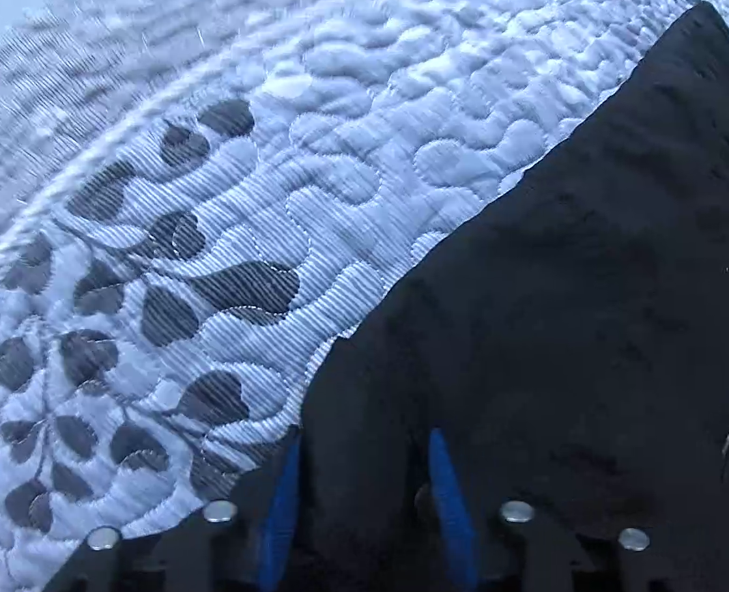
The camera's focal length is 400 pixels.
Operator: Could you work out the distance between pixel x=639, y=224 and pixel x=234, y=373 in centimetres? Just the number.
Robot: 15.7
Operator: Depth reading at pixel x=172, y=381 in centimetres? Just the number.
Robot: 10.6
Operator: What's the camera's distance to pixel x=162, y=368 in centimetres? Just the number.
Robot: 10.6
